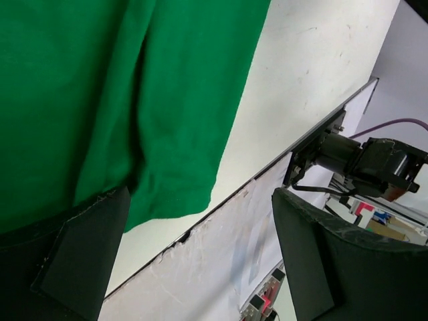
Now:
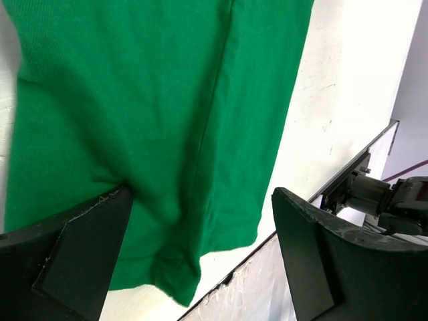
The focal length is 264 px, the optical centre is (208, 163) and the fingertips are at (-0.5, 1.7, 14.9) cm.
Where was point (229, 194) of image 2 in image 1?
[175, 155]
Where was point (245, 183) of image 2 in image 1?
[196, 144]
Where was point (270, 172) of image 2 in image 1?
[228, 132]
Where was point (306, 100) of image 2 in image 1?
[281, 44]
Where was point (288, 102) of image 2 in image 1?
[254, 48]
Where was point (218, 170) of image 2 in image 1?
[159, 126]
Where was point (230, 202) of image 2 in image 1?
[176, 164]
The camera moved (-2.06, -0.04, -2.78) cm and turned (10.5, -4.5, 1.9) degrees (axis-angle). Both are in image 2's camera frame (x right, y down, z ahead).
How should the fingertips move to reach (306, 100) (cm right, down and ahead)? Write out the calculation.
Same point in image 1: (281, 44)
Lens distortion: small
Without the rotation = (281, 44) rotated by (-10.5, 4.5, -1.9) degrees = (295, 94)
Disparity in x = 295 - 306 = -11 px
Pixels from centre = 295 - 208 = 87 px
Depth = (focal length * move right - pixels from centre * move ahead) / disparity = (264 * (-2.06) - 87 * (-2.78)) / (-11) = (-543.84 - (-241.86)) / (-11) = -301.98 / (-11) = 27.5 cm
Right of the camera = (x - centre x) * depth / focal length = (306 - 208) * 27.5 / 264 = 10.2 cm
Down from the camera = (y - centre y) * depth / focal length = (100 - 163) * 27.5 / 264 = -6.6 cm
Offset = (right, down, depth) - fingertips = (10.2, -6.6, 27.5) - (-0.5, 1.7, 14.9) = (10.7, -8.3, 12.6) cm
Would closing now pinch that exact spot? no
